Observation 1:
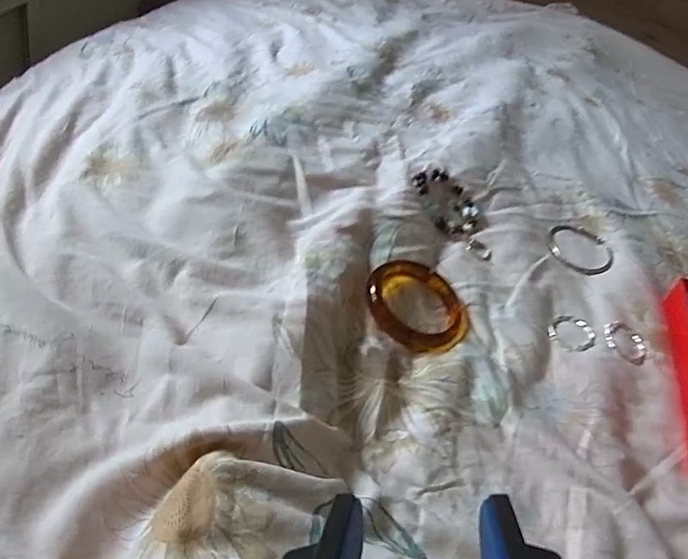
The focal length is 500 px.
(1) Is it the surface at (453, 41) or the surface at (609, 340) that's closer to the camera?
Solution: the surface at (609, 340)
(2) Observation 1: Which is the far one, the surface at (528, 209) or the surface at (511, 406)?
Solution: the surface at (528, 209)
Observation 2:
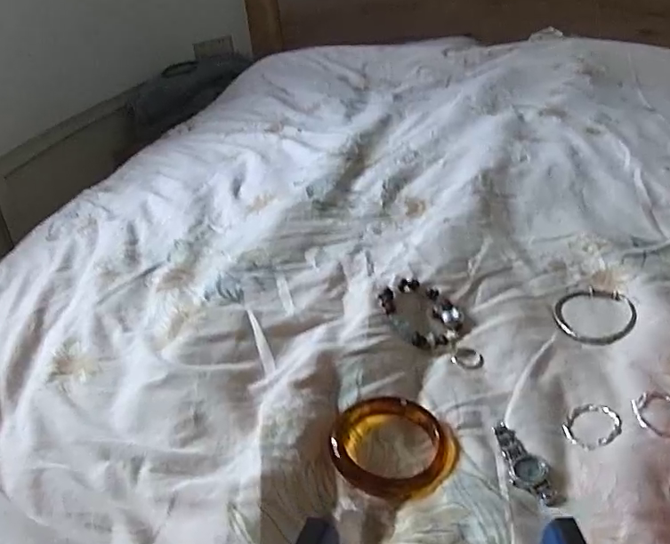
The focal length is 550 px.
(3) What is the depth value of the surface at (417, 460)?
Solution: 33.6 cm
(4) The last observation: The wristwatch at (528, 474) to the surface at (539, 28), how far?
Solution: 176.0 cm
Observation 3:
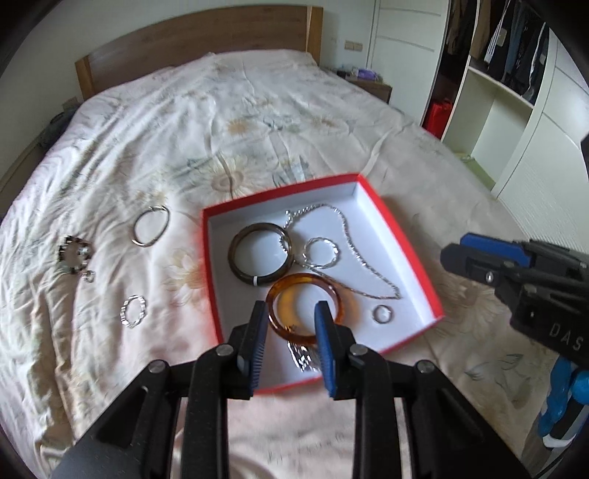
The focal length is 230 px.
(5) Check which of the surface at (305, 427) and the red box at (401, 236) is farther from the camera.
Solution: the red box at (401, 236)
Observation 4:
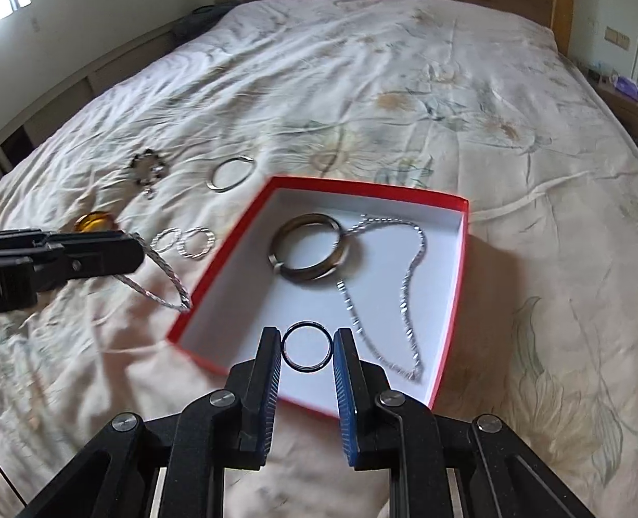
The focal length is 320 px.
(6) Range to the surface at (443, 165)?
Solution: 36.3 cm
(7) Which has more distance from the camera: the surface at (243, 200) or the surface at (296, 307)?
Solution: the surface at (243, 200)
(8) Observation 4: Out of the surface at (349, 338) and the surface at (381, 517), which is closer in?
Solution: the surface at (349, 338)
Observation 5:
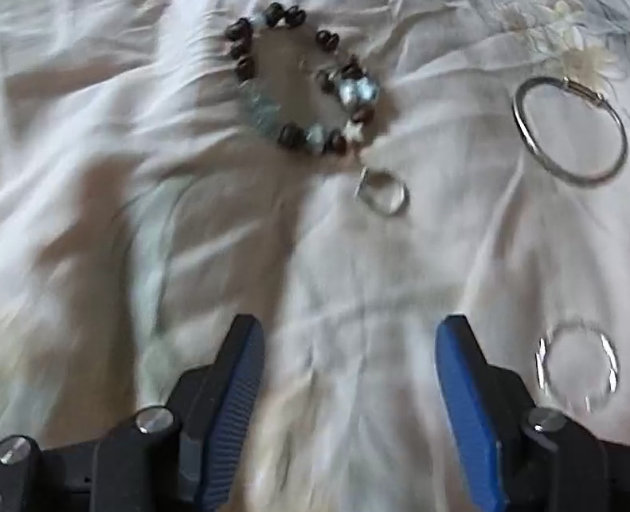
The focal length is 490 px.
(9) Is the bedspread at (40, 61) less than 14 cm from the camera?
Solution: no
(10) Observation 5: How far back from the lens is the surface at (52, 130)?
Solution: 17.1 cm
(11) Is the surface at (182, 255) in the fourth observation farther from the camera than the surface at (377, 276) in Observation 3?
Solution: yes
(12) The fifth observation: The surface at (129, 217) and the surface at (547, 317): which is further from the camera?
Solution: the surface at (547, 317)
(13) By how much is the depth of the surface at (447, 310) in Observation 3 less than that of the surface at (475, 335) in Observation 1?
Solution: 14.0 cm
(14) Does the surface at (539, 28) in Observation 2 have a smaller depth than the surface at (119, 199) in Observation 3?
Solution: no
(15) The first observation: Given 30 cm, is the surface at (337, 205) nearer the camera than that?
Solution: no
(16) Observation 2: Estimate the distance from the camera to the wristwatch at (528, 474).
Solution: 30.3 cm
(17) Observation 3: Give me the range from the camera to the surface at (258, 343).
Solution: 9.1 cm
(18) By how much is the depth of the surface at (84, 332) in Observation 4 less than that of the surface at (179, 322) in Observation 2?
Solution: 20.5 cm
